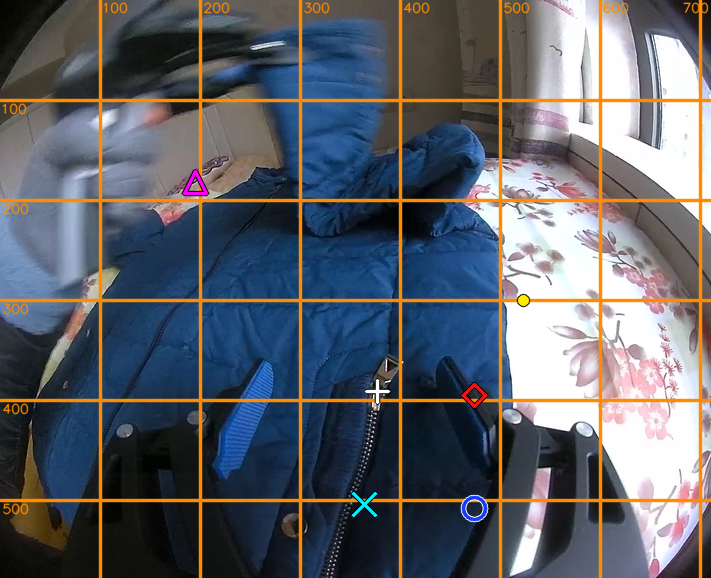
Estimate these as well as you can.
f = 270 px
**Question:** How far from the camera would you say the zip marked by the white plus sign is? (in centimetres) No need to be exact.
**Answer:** 13 centimeters

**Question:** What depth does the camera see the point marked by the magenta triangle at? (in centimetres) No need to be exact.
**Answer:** 90 centimeters

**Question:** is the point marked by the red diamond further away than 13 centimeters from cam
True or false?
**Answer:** False

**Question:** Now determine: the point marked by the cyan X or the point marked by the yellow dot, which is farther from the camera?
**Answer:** The point marked by the yellow dot

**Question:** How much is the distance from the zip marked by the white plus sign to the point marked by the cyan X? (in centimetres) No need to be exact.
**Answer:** 6 centimeters

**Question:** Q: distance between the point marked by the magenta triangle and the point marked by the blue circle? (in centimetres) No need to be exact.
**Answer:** 120 centimeters

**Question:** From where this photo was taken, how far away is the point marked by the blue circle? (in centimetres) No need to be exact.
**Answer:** 8 centimeters

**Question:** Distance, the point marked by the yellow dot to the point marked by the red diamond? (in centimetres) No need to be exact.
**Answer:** 12 centimeters

